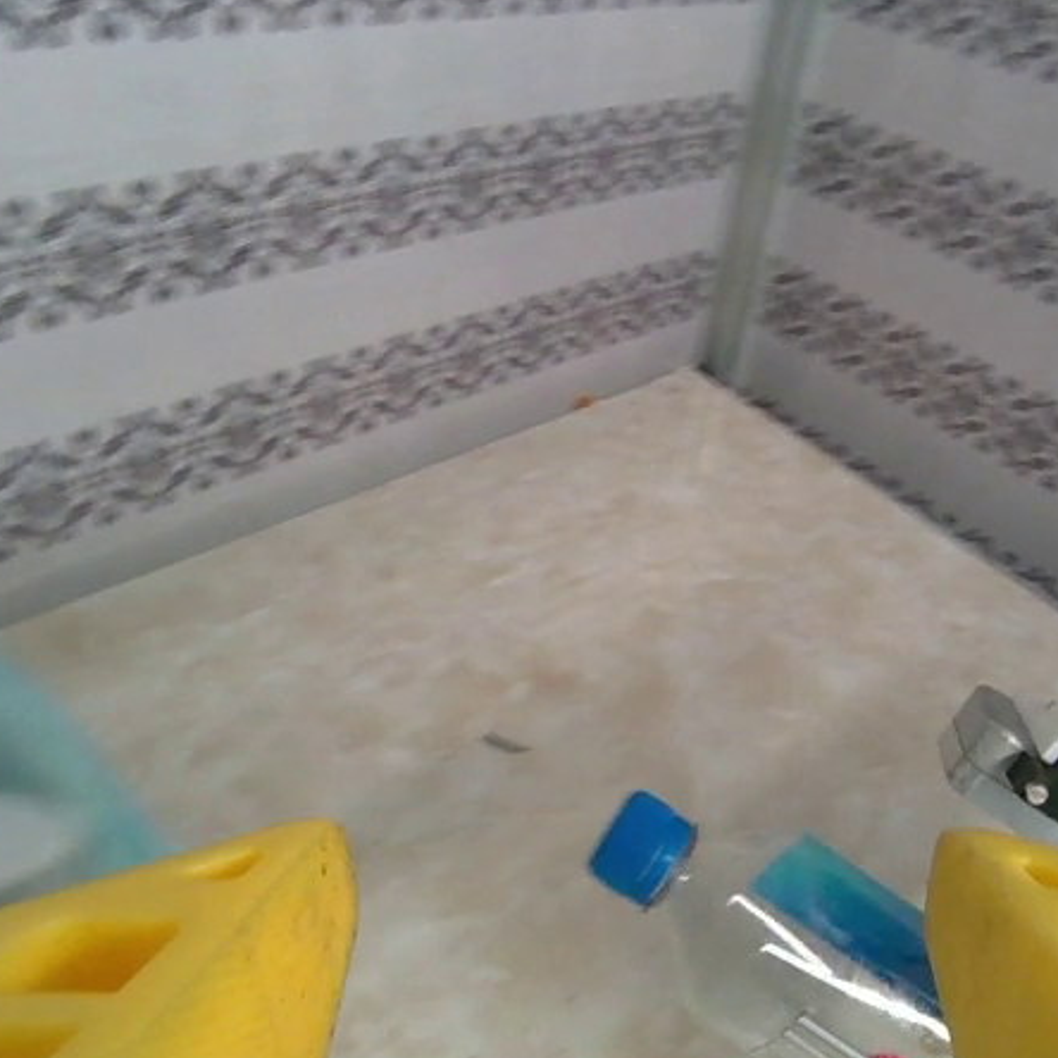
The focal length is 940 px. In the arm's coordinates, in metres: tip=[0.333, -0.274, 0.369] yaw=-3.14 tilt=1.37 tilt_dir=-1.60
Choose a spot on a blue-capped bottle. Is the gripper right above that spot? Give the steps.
Blue-capped bottle: at (806, 954)
Going straight down, the gripper lands: below the image
Gap right in the image ≈ 0.077 m
Gap up in the image ≈ 0.088 m
Image right, in the arm's axes = (cos(yaw), sin(yaw)) = (cos(-3.14), sin(-3.14)) = (-1.000, -0.002)
Image up, in the arm's axes = (-sin(yaw), cos(yaw)) = (0.002, -1.000)
Move = gap right · image right + gap up · image up = 0.077 · (-1.000, -0.002) + 0.088 · (0.002, -1.000) = (-0.077, -0.088) m
New position = tip + move = (0.333, -0.274) + (-0.077, -0.088) = (0.256, -0.362) m
Length of the move = √((-0.077)² + (-0.088)²) = 0.117 m
Lined up (within 0.02 m)? 0.117 ≥ 0.02, so no
